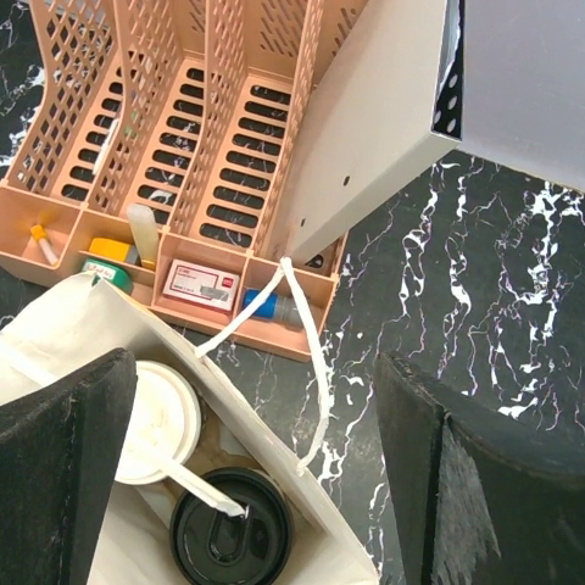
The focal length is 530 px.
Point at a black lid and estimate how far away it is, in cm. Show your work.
Position in the image: (230, 536)
Edge pixels: (171, 525), (291, 525)
Apparent size = 291 - 171 = 120 px
True size ≈ 8.6 cm
Distance = focal length * true size / apparent size = 530 * 8.6 / 120 = 38.0 cm
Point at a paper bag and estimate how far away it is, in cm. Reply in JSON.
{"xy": [66, 341], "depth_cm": 30.6}
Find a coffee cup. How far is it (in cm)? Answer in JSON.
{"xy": [157, 421], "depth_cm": 37.9}
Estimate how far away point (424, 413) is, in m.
0.102
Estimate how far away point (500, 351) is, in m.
0.559
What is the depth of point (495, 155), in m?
0.622
